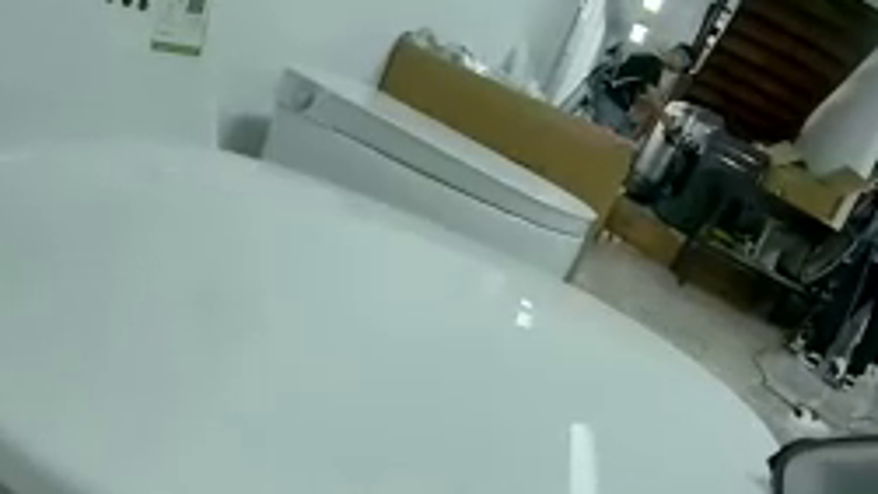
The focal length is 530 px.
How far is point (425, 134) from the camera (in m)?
0.958
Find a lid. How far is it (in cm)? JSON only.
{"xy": [348, 106], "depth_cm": 95.0}
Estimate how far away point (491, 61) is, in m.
2.757
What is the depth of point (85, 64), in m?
0.368
